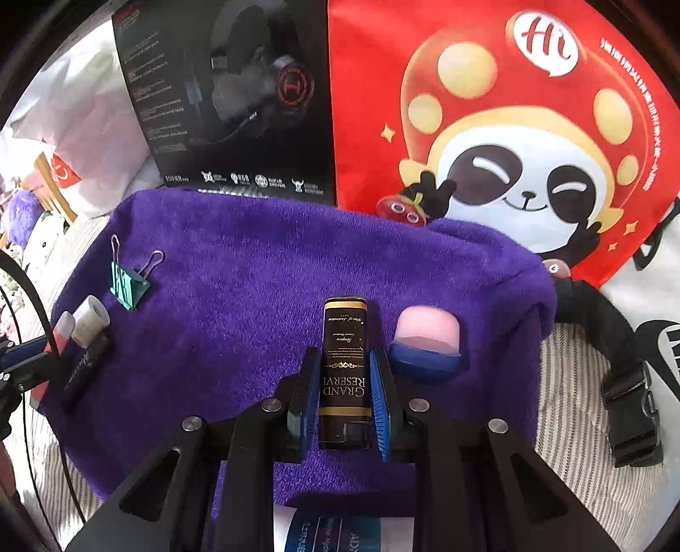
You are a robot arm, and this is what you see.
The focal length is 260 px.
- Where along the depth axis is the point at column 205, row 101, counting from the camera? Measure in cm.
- About 14 cm.
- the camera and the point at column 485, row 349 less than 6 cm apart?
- No.
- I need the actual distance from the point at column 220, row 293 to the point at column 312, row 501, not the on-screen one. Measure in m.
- About 0.13 m.
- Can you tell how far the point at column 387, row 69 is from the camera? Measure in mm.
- About 89 mm.
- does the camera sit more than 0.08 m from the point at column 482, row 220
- Yes.
